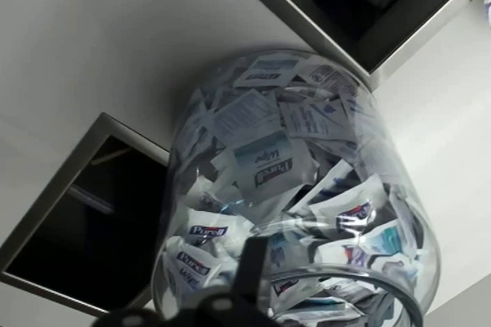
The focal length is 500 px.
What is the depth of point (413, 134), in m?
0.544
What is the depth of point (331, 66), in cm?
45.2
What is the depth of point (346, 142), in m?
0.355
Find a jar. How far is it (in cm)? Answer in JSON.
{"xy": [289, 175], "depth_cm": 32.4}
